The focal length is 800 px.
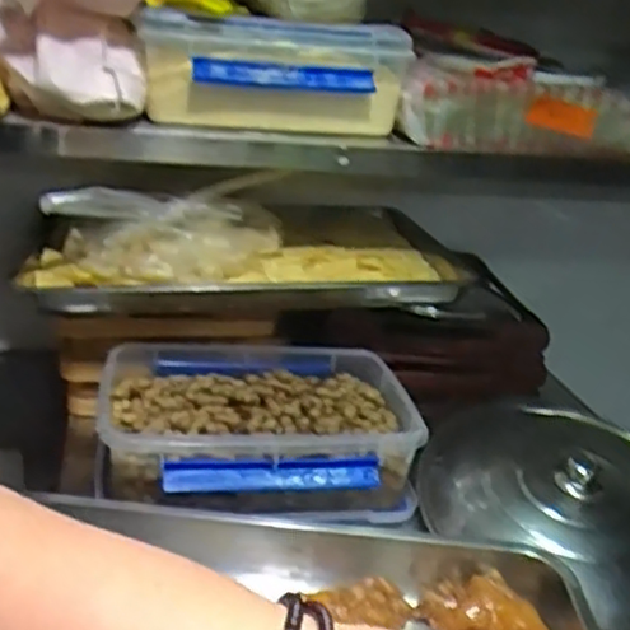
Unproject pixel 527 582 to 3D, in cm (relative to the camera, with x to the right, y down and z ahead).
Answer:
(21.2, 26.7, 80.4)

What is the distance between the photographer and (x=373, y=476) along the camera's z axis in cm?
87.8

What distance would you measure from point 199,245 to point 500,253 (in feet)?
2.515

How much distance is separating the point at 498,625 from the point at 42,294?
0.599 meters

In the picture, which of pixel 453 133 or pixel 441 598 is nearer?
pixel 441 598

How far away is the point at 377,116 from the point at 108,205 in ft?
1.169

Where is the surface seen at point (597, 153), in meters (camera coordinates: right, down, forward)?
(0.402, -0.230, 1.130)

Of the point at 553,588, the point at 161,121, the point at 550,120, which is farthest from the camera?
the point at 550,120

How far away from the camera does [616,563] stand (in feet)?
2.812

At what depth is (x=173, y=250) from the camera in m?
0.987

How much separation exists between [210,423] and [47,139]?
1.283ft

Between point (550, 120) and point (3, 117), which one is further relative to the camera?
point (550, 120)

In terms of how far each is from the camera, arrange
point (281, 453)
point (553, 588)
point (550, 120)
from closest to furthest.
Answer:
point (553, 588) → point (281, 453) → point (550, 120)

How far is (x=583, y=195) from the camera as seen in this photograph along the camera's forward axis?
4.899ft

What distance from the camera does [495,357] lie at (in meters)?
1.110

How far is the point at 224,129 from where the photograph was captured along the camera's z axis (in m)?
0.982

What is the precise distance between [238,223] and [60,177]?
23.3 centimetres

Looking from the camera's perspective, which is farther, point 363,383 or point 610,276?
point 610,276

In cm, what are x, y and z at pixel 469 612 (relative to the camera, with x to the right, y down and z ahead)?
(14.4, 27.8, 75.4)

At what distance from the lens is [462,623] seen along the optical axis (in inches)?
29.51

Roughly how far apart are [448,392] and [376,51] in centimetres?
46.7

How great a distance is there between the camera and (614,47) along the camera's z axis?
1.171m

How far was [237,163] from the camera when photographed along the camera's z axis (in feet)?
3.453
